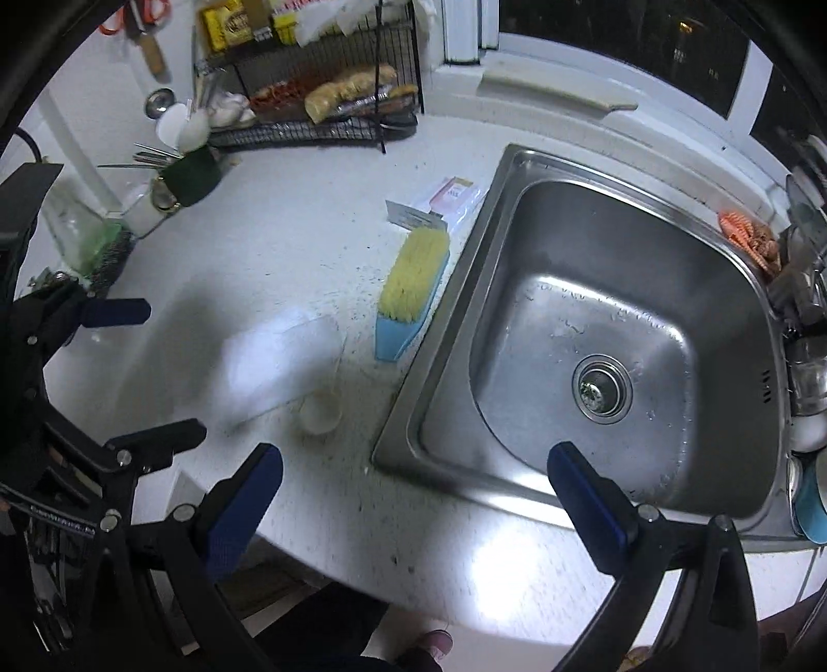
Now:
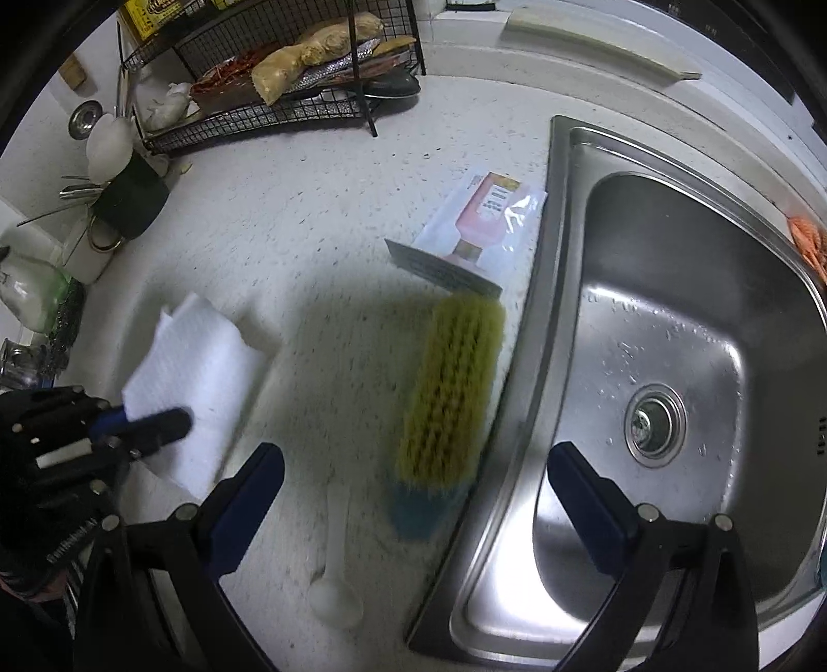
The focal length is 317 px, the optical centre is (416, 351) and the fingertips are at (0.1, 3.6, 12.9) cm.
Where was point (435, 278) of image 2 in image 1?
[413, 227]
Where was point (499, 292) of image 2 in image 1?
[446, 228]
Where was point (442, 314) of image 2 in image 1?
[413, 235]
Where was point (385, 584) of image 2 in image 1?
[361, 404]
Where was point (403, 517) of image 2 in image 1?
[381, 349]
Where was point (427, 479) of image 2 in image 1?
[396, 309]
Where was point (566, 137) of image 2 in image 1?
[513, 157]
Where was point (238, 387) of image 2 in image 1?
[269, 280]
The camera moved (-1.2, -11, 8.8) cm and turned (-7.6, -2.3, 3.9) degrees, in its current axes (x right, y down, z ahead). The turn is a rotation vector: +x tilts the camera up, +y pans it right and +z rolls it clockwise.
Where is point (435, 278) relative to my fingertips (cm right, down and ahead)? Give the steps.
Same point in image 1: (413, 227)
Lens distortion: too large to triangulate
Estimated depth ~ 16.7 cm
Right of the camera = (x - centre x) * depth / focal length = (435 - 416) * 16.7 / 317 = 1.0 cm
Down from the camera = (y - centre y) * depth / focal length = (278 - 351) * 16.7 / 317 = -3.8 cm
Offset = (right, down, depth) - fingertips = (1.0, -3.8, 16.7) - (0.1, 3.6, 12.9) = (0.9, -7.4, 3.8) cm
Between the fingers? no
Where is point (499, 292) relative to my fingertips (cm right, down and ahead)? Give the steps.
Same point in image 1: (446, 228)
Lens distortion: too large to triangulate
Estimated depth ~ 14.5 cm
Right of the camera = (x - centre x) * depth / focal length = (499 - 416) * 14.5 / 317 = 3.8 cm
Down from the camera = (y - centre y) * depth / focal length = (292 - 351) * 14.5 / 317 = -2.7 cm
Offset = (right, down, depth) - fingertips = (3.8, -2.7, 14.5) - (0.1, 3.6, 12.9) = (3.7, -6.3, 1.6) cm
Between the fingers? no
